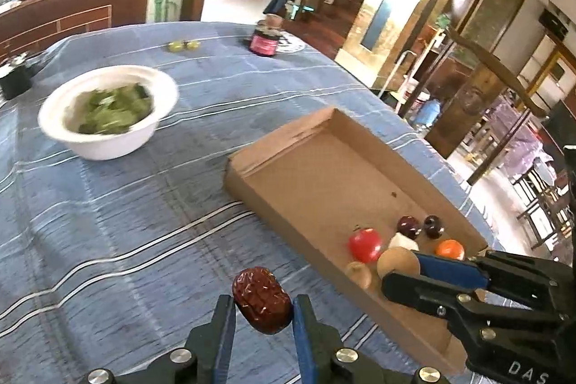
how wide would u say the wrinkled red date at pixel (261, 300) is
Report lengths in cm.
Best guess: 2.1 centimetres.
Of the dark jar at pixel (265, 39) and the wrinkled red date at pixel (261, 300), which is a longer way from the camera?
I'd go with the dark jar.
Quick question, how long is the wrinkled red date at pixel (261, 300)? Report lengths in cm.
I'd guess 3.2 centimetres.
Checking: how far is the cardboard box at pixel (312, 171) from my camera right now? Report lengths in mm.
Looks like 315 millimetres.
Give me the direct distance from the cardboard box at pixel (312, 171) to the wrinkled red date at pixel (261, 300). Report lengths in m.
Straight line: 0.230 metres.
